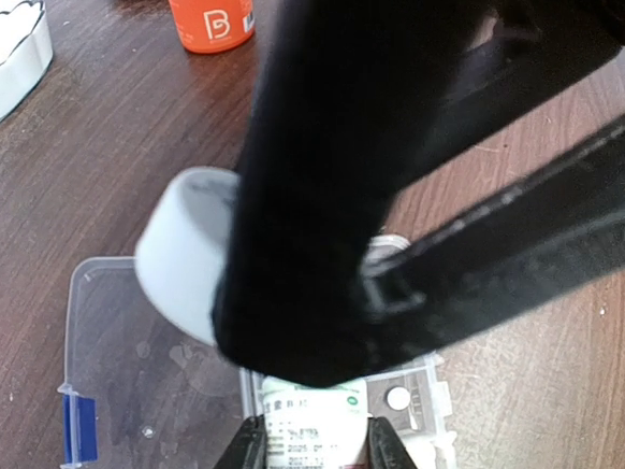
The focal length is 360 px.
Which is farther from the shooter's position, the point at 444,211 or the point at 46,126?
the point at 46,126

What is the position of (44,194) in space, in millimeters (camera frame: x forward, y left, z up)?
(168, 154, 25)

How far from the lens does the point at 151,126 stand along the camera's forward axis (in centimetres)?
18.6

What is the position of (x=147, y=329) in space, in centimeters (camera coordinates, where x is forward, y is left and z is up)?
(13.7, 6.9, -3.9)

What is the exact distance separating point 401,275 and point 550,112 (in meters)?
0.238

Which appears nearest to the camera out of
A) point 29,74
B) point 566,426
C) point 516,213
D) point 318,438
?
point 516,213

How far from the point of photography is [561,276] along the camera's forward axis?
27mm

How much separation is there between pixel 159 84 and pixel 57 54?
0.140 meters

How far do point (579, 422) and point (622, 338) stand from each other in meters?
0.052

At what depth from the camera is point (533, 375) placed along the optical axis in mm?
127

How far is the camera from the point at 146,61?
0.215m

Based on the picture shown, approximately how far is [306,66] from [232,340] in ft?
0.083

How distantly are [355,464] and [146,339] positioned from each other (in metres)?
0.102

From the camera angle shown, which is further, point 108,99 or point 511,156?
point 108,99

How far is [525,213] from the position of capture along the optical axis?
0.028 metres

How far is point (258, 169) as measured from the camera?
0.028 metres

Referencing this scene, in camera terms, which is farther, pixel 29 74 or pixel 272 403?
pixel 29 74

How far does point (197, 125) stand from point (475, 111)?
16.7cm

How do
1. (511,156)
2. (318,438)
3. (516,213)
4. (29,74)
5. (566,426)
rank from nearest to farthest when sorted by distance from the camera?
1. (516,213)
2. (318,438)
3. (566,426)
4. (511,156)
5. (29,74)

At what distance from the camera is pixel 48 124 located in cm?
19.3

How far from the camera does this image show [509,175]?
17.1 centimetres

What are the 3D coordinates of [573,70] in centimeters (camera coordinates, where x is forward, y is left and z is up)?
(4.4, -4.2, 2.7)

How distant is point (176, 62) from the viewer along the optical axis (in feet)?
0.694
